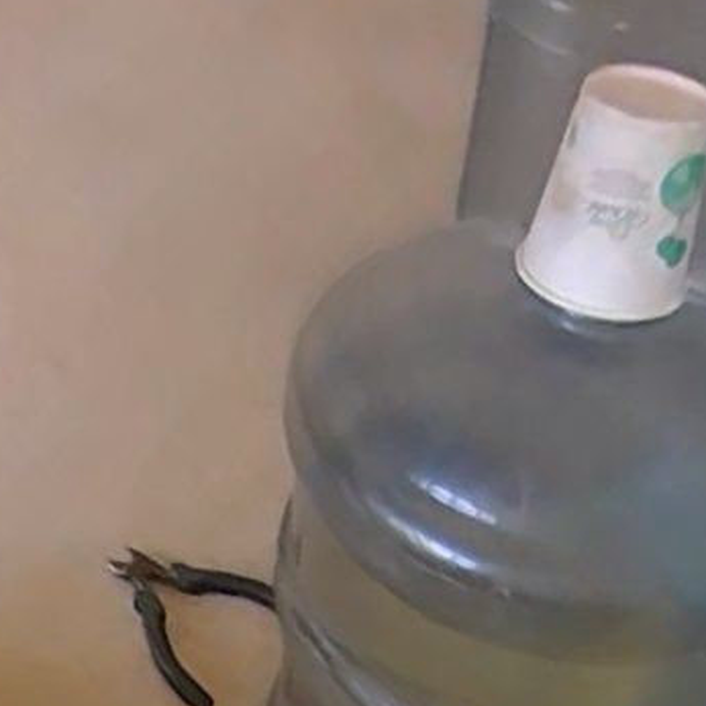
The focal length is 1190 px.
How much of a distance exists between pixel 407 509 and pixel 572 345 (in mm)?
98

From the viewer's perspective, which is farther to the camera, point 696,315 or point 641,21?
point 641,21

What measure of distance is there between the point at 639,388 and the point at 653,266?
0.06 metres

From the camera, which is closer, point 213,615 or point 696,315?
point 696,315

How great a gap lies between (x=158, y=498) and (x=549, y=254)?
51.0cm

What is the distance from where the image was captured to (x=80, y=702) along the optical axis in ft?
2.66

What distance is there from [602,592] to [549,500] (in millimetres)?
41

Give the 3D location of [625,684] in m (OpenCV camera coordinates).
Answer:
(0.141, 0.173, 0.627)

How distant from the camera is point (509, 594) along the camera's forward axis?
476 millimetres

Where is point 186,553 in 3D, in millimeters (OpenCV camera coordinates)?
(-124, 150, 876)

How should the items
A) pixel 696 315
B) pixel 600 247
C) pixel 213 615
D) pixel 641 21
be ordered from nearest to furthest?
pixel 600 247 → pixel 696 315 → pixel 213 615 → pixel 641 21

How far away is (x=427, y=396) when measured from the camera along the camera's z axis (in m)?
0.51

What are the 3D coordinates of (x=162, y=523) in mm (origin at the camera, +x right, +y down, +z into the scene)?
(-146, 131, 899)

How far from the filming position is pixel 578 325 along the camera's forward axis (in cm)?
50.4

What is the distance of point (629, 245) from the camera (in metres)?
0.48

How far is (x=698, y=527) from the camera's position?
489mm

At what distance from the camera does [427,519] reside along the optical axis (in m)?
0.49

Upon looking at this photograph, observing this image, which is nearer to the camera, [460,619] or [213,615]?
[460,619]

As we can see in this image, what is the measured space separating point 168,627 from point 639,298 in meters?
0.48

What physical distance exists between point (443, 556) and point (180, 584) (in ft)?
1.39

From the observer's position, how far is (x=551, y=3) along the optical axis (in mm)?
916

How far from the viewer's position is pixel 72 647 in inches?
32.90

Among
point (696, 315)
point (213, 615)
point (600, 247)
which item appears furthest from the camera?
point (213, 615)
